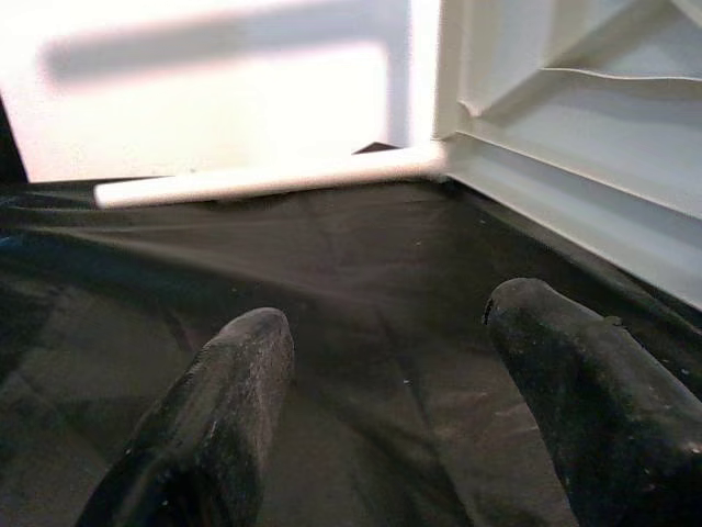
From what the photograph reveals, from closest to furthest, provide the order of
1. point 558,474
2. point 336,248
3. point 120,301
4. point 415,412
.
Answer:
point 558,474 < point 415,412 < point 120,301 < point 336,248

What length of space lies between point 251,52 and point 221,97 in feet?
0.188

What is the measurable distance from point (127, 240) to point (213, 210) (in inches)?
3.99

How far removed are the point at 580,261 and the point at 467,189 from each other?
0.706 feet

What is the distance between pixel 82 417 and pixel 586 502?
224mm

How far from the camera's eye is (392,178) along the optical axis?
0.545 m

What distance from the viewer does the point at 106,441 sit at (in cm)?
20.2

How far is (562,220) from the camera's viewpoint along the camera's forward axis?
407 millimetres

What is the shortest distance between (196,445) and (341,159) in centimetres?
48.5

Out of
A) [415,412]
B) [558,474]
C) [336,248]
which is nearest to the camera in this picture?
[558,474]

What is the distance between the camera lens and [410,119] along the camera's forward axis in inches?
20.60

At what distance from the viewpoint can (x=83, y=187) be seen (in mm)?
453

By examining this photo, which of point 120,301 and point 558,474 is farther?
point 120,301

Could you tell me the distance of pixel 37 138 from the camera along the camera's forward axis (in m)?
0.429

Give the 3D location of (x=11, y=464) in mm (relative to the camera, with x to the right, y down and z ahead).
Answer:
(-146, 85, 188)

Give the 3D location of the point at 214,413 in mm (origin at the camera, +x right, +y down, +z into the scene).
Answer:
(-20, 21, 62)

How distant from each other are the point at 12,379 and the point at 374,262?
0.258 metres

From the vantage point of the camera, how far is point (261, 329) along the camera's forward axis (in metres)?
0.085

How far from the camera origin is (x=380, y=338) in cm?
28.5

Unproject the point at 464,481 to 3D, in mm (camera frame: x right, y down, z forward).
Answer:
(48, 96, 196)

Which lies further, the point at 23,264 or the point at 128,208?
the point at 128,208

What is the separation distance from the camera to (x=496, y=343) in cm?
10.0

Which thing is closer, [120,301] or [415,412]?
[415,412]
